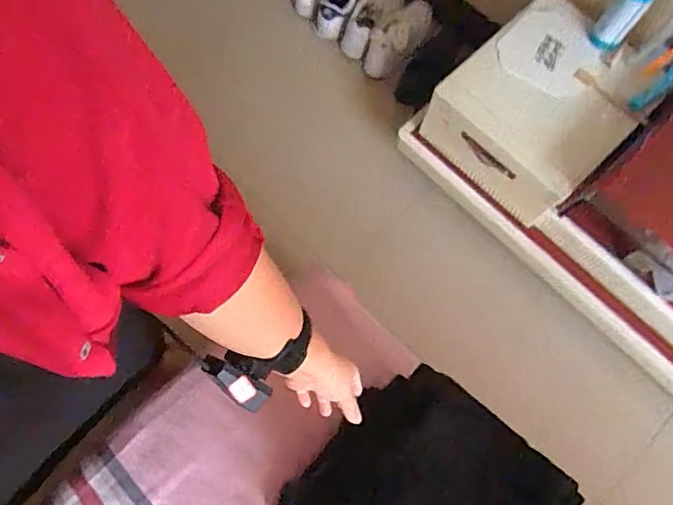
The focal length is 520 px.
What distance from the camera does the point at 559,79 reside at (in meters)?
1.188

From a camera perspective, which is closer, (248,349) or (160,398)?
(248,349)

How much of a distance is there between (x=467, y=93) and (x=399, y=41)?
29.6cm

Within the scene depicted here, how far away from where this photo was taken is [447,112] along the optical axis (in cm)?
121.8

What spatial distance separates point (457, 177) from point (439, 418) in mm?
728

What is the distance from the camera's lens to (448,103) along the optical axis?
120.1cm

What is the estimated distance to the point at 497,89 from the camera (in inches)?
47.65

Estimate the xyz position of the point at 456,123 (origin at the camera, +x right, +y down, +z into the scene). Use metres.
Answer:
(0.267, -0.290, 1.216)

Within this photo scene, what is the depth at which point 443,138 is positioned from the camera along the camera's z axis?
1.257 m

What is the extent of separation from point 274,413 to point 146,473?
0.204m

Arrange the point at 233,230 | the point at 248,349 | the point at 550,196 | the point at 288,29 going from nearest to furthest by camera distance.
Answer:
the point at 233,230
the point at 248,349
the point at 550,196
the point at 288,29

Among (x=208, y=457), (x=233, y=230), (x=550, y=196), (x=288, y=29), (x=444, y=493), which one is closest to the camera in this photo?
(x=233, y=230)

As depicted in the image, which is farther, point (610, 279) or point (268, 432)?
point (610, 279)

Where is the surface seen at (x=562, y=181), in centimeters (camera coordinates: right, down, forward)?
(46.0, -14.6, 112.4)

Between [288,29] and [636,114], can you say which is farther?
[288,29]

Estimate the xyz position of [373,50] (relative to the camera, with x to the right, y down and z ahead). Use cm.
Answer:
(9.7, -55.9, 146.8)

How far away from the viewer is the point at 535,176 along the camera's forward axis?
44.81 inches

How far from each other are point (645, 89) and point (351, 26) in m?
0.748

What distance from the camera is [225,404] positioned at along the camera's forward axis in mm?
774

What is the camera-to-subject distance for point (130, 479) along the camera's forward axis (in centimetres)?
73.6

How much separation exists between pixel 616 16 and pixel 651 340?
69.8 centimetres

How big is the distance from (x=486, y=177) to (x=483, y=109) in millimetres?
153

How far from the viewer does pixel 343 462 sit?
0.728 m
